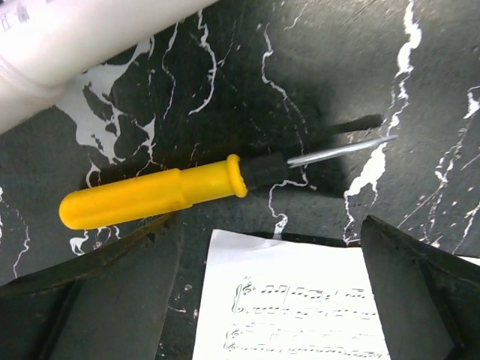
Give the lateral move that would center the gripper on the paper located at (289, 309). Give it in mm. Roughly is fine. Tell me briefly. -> For the paper located at (289, 309): 11 millimetres right.
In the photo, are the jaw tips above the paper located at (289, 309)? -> Yes.
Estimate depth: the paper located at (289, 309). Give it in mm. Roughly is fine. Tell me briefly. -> Around 203 millimetres.
